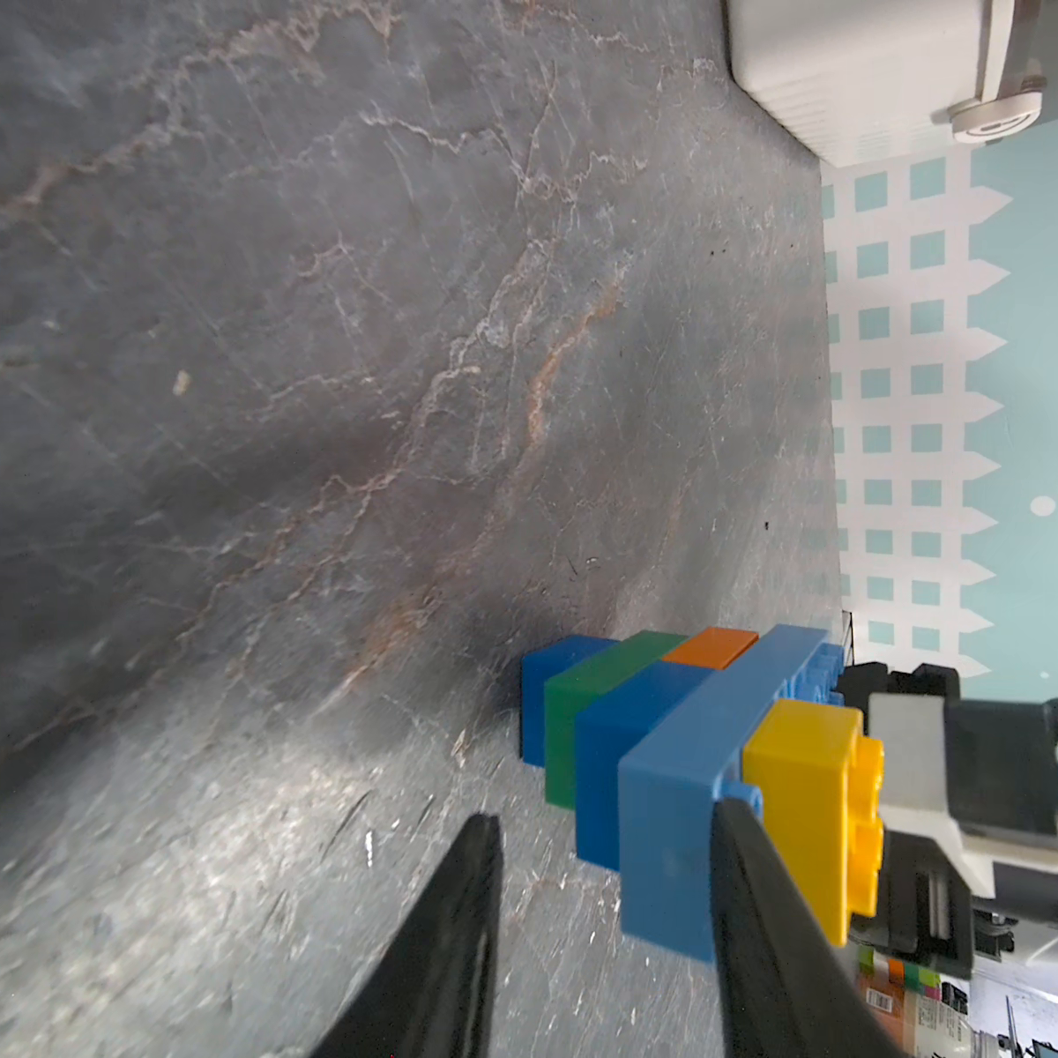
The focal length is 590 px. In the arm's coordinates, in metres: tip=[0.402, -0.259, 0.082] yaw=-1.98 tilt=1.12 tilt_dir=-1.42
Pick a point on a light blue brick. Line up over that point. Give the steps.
Light blue brick: pixel (668, 826)
Spot straight below the gripper: (336, 768)
Error right in the image ≈ 0.008 m
Error up in the image ≈ 0.001 m
Image right, in the arm's axes = (cos(yaw), sin(yaw)) = (cos(-1.98), sin(-1.98)) = (-0.398, -0.917)
Image up, in the arm's axes = (-sin(yaw), cos(yaw)) = (0.917, -0.398)
Move = error right * image right + error up * image up = 0.008 * (-0.398, -0.917) + 0.001 * (0.917, -0.398) = (-0.002, -0.008) m
New position = tip + move = (0.402, -0.259) + (-0.002, -0.008) = (0.400, -0.267) m
Length of the move = sqrt((-0.002)^2 + (-0.008)^2) = 0.008 m
Already lined up (within 0.02 m)? 0.008 < 0.02, so yes
